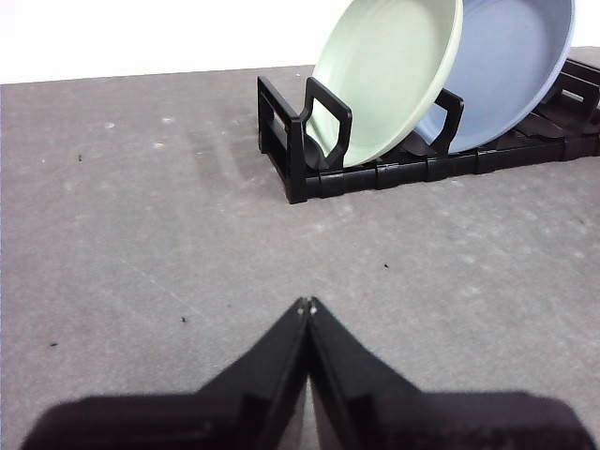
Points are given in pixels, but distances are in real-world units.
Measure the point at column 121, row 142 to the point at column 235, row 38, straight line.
About 317 mm, straight-line.
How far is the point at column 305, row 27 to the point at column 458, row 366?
Around 631 mm, point to point.
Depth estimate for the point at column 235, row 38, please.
Around 684 mm.
